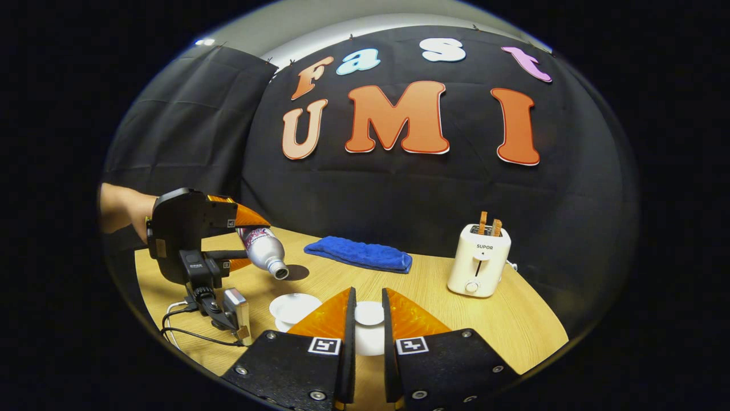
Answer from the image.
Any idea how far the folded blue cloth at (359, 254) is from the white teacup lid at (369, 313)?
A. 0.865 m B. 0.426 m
B
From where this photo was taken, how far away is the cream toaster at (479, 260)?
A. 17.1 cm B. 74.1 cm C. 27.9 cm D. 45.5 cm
C
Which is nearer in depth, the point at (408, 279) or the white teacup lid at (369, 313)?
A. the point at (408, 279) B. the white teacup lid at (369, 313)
B
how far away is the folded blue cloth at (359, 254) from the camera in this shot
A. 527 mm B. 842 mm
A
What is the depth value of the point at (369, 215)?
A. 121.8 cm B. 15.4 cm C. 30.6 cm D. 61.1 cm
D
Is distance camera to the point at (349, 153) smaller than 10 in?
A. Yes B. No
B
